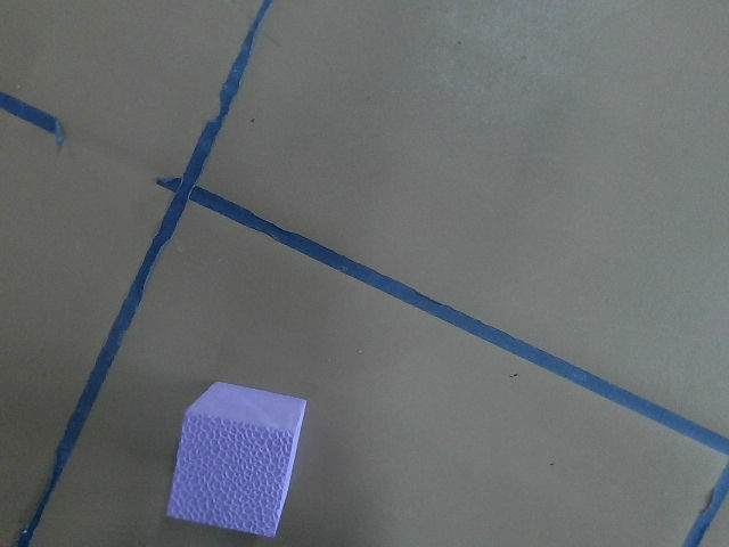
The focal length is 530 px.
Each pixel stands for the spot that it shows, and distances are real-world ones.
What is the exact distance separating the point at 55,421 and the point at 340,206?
0.23m

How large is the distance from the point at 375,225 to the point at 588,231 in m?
0.14

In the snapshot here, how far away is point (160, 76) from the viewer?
13.01 inches

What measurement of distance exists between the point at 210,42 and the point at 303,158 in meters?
0.09

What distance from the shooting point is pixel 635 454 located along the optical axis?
0.34 metres

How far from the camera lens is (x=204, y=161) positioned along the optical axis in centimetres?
33.4

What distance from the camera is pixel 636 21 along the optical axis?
32.8 cm

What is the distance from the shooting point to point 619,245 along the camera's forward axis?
1.104ft

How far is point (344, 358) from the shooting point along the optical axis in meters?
0.34

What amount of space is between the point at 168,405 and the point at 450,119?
0.26m

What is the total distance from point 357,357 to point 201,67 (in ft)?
0.68

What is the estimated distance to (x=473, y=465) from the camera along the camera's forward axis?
0.35m

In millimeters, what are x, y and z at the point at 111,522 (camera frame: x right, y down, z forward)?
(-170, 167, 350)

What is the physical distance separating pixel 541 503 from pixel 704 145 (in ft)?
0.83

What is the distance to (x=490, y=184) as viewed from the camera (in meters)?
0.33

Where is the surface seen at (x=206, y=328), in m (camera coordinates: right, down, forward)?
(-0.103, 0.037, 0.341)

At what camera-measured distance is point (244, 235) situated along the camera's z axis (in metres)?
0.34

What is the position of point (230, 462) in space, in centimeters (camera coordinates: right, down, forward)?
(-7.3, 10.3, 28.5)
